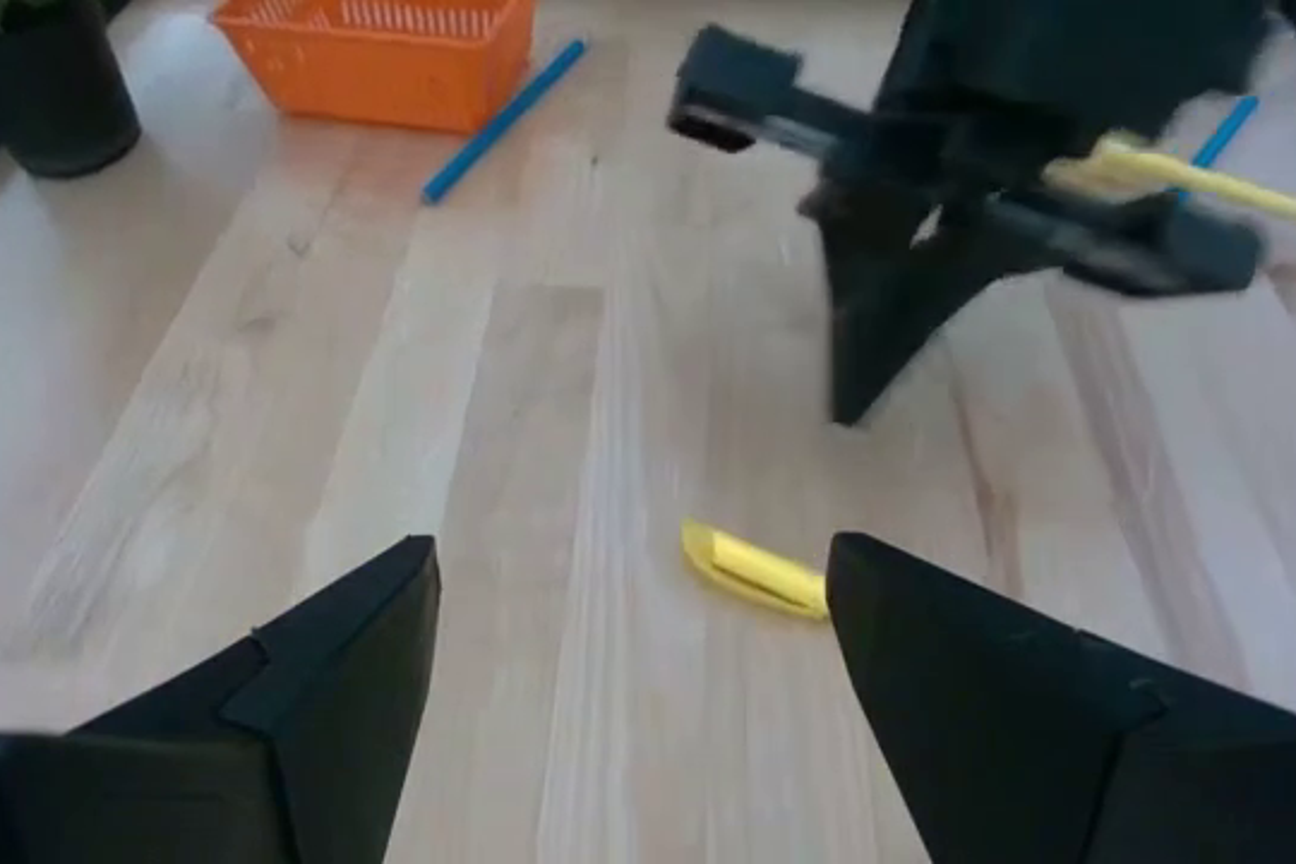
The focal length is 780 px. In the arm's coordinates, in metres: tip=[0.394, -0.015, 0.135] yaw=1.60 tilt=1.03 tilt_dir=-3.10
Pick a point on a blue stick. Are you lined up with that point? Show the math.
Blue stick: at (476, 147)
Going straight down, the gripper lands at: (618, 818)
Offset right in the image ≈ -0.061 m
Offset up in the image ≈ 0.319 m
Image right, in the arm's axes = (cos(yaw), sin(yaw)) = (cos(1.60), sin(1.60)) = (-0.029, 1.000)
Image up, in the arm's axes = (-sin(yaw), cos(yaw)) = (-1.000, -0.029)
Move = offset right × image right + offset up × image up = -0.061 × (-0.029, 1.000) + 0.319 × (-1.000, -0.029) = (-0.317, -0.070) m
Goal = tip + move = (0.394, -0.015) + (-0.317, -0.070) = (0.077, -0.085) m
Length of the move = √((-0.317)² + (-0.070)²) = 0.325 m
Lined up (within 0.02 m)? 0.325 ≥ 0.02, so no
